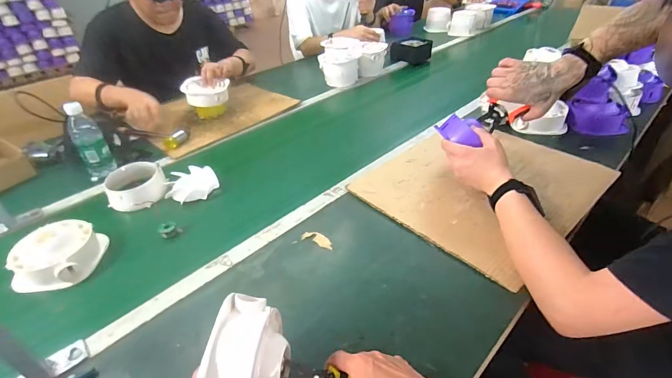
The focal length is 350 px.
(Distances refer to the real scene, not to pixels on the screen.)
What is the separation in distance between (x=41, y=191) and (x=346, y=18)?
1.433m

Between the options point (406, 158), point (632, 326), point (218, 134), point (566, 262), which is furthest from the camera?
point (218, 134)

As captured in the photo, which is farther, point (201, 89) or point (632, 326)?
point (201, 89)

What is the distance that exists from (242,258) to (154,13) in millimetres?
987

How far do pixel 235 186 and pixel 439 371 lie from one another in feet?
1.898

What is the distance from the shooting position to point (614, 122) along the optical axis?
878 mm

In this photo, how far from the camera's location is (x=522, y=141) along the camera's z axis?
886mm

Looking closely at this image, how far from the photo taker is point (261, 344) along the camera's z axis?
0.374m

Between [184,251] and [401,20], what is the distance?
5.273 ft

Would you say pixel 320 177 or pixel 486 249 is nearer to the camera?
pixel 486 249

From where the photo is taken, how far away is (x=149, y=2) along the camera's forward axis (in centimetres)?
114.9

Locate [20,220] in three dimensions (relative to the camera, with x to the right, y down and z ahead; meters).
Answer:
(-0.685, 0.069, 0.769)

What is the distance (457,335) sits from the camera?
1.631 ft

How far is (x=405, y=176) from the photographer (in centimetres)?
80.0

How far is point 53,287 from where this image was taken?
61.8 centimetres

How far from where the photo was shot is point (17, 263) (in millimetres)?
622

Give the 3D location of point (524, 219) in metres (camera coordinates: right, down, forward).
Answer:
(0.306, 0.050, 0.574)

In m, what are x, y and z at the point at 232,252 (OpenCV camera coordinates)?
(-0.191, 0.117, 0.651)

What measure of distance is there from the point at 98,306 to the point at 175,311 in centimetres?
17.4

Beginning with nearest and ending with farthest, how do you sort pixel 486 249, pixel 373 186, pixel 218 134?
pixel 486 249 → pixel 373 186 → pixel 218 134

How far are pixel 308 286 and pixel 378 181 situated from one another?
31.1 cm

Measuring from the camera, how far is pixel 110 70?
4.217 feet

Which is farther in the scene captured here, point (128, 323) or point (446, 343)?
point (128, 323)
